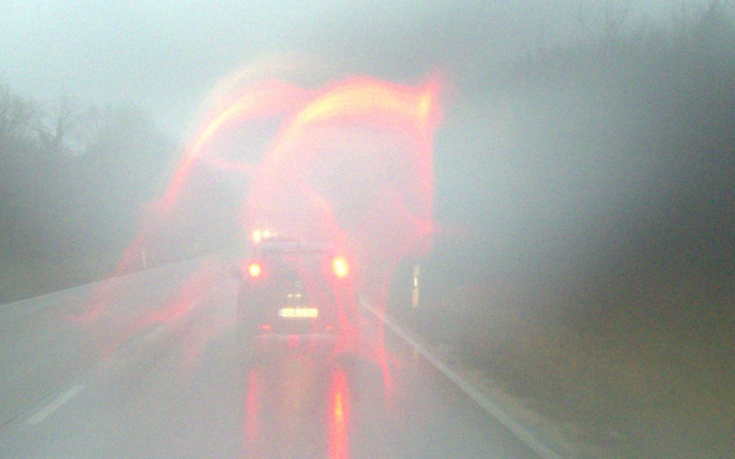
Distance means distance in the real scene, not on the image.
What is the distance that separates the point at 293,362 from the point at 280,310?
0.70 meters

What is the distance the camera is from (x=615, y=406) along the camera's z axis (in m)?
16.1

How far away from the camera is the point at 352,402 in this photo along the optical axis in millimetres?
23881

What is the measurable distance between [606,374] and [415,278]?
17.1 m

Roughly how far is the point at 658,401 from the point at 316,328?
294 inches

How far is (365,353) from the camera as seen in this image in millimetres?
23899

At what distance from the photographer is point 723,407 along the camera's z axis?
15.6m

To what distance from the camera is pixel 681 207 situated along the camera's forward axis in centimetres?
3378

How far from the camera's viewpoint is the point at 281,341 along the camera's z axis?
2392 centimetres

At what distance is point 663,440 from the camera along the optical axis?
44.4 ft

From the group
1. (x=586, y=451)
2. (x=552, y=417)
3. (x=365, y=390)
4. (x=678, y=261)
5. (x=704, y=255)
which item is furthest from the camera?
(x=678, y=261)

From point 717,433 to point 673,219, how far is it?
1978 centimetres

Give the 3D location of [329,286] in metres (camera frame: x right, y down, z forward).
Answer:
(-0.49, 0.74, 24.07)

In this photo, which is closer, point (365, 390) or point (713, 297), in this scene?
point (365, 390)

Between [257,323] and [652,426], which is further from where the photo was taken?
[257,323]

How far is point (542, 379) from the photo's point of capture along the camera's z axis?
18.7 meters

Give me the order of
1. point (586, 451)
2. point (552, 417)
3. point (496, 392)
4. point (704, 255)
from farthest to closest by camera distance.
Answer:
1. point (704, 255)
2. point (496, 392)
3. point (552, 417)
4. point (586, 451)

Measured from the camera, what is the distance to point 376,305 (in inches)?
947

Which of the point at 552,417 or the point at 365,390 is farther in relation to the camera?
the point at 365,390

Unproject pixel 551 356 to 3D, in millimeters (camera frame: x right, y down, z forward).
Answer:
(2277, 1567, 22854)

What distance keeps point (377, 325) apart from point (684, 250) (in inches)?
432

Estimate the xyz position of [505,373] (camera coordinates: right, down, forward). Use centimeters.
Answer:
(153, 159, 2048)

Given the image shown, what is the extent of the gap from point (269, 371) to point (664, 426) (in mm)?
10288
